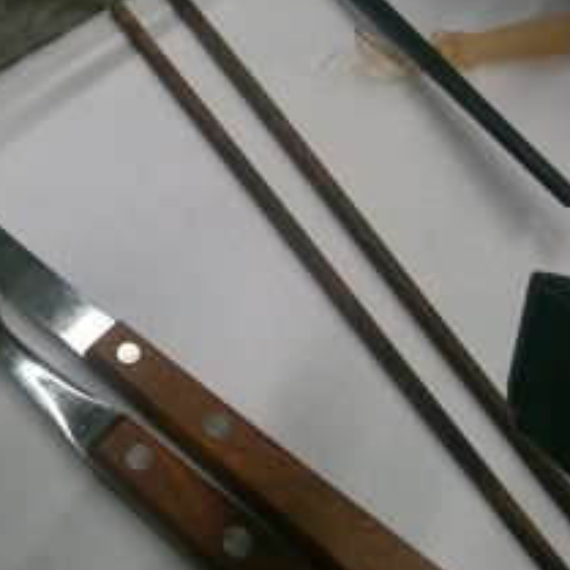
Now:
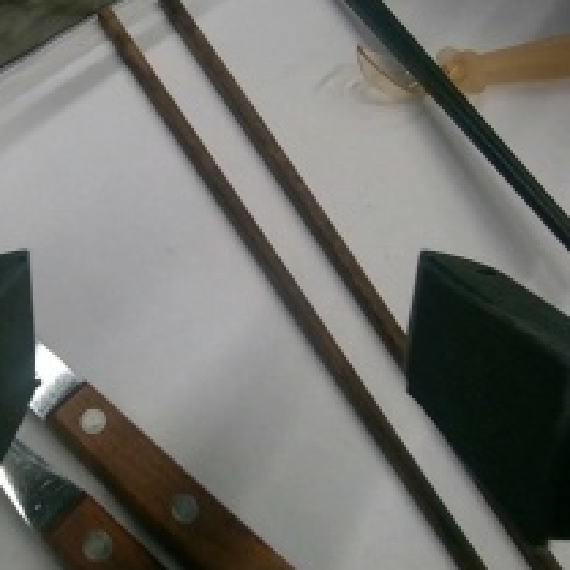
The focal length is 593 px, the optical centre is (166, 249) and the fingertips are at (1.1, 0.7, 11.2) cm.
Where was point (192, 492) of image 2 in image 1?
[223, 412]
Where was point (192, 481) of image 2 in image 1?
[222, 403]
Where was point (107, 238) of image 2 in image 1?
[129, 202]
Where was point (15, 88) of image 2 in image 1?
[36, 74]
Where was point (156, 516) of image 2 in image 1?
[191, 432]
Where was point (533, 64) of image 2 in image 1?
[520, 43]
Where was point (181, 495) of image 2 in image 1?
[213, 414]
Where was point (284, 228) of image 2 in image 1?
[293, 189]
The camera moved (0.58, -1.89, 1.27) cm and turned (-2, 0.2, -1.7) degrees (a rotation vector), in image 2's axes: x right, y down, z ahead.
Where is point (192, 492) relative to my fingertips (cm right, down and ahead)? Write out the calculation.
Match in image 1: (223, 412)
Lens distortion: small
Corrected for the turn = (223, 412) rotated by (2, -0.2, 1.7) degrees = (216, 391)
Shift in y = 391 - 492 = -101 px
Pixels from centre = 391 - 249 = 142 px
Depth = (focal length · move down - pixels from centre · move ahead) / shift = (593 · (-1.89) - 142 · 1.27) / (-101) = (-1120.77 - 180.34) / (-101) = -1301.11 / (-101) = 12.9 cm
Right of the camera = (x - centre x) · depth / focal length = (192 - 166) · 12.9 / 593 = 0.6 cm
Down from the camera = (y - centre y) · depth / focal length = (492 - 249) · 12.9 / 593 = 5.3 cm
From the fingertips = (right, down, depth) - fingertips = (0.6, 5.3, 12.9) - (1.1, 0.7, 11.2) = (-0.5, 4.6, 1.7) cm
Between the fingers? no
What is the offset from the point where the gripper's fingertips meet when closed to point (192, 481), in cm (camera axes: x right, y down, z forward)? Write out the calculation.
Match in image 1: (222, 403)
Lens distortion: small
Corrected for the turn = (222, 403) rotated by (2, -0.2, 1.7) degrees = (215, 383)
Shift in y = 383 - 481 = -98 px
Pixels from centre = 383 - 249 = 134 px
Depth = (focal length · move down - pixels from centre · move ahead) / shift = (593 · (-1.89) - 134 · 1.27) / (-98) = (-1120.77 - 170.18) / (-98) = -1290.95 / (-98) = 13.2 cm
Right of the camera = (x - centre x) · depth / focal length = (192 - 166) · 13.2 / 593 = 0.6 cm
Down from the camera = (y - centre y) · depth / focal length = (481 - 249) · 13.2 / 593 = 5.2 cm
From the fingertips = (right, down, depth) - fingertips = (0.6, 5.2, 13.2) - (1.1, 0.7, 11.2) = (-0.5, 4.5, 2.0) cm
Between the fingers? no
